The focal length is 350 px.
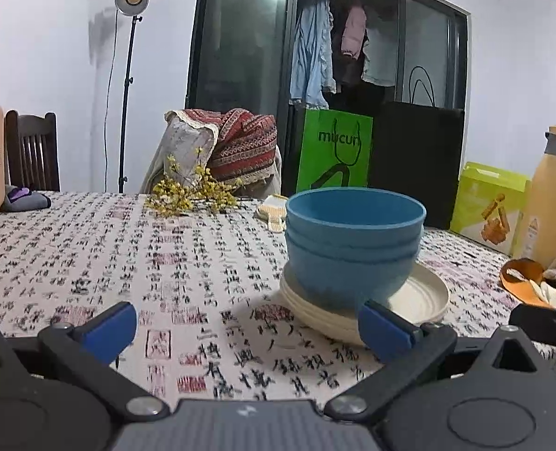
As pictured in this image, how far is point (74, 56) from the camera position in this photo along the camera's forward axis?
141.9cm

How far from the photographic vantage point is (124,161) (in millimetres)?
1929

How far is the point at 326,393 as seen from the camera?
26.7 centimetres

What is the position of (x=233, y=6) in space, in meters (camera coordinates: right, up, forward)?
(-0.291, 1.569, 2.130)

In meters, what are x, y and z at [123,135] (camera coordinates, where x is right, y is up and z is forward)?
(-0.904, 0.534, 1.861)

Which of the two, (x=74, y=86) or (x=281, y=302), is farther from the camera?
(x=74, y=86)

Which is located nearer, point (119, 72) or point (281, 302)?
point (281, 302)

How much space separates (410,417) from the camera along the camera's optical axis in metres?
0.06

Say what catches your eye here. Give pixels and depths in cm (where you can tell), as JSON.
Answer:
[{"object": "tan thermos", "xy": [555, 197]}, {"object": "calligraphy-print cloth", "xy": [111, 263], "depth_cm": 46.2}]

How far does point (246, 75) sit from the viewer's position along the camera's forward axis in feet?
7.58

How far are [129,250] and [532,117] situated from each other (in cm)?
403.0

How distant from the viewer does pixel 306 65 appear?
2.95m

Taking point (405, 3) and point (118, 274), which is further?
point (405, 3)

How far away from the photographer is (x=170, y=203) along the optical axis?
0.82 m

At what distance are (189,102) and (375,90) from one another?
2233 mm

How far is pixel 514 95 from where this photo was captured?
285.6 centimetres

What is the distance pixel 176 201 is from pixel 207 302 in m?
0.41

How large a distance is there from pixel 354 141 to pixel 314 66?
2296 mm
